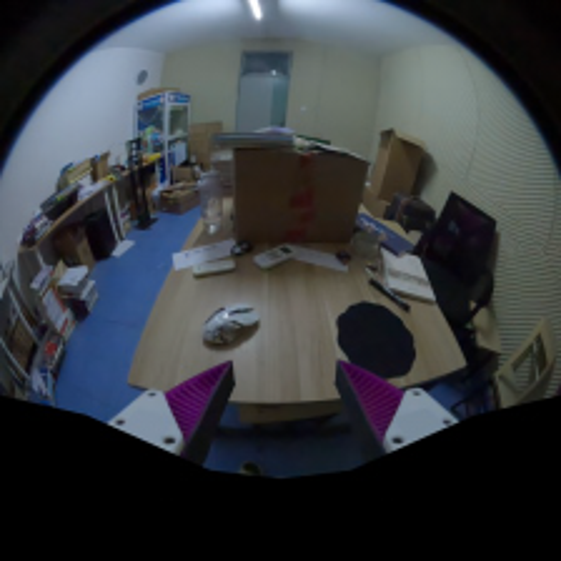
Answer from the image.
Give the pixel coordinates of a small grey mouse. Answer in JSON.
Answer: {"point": [231, 324]}
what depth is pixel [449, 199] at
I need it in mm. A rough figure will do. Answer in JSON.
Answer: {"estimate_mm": 1108}
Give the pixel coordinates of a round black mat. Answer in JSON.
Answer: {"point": [376, 336]}
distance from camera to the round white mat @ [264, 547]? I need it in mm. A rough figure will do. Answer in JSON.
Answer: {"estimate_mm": null}
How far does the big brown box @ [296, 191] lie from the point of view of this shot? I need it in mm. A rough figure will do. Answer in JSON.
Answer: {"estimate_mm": 613}
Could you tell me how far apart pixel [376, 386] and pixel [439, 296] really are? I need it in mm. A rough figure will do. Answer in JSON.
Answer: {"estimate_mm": 1197}
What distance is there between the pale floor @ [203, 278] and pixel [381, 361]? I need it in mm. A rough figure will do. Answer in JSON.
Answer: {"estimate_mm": null}
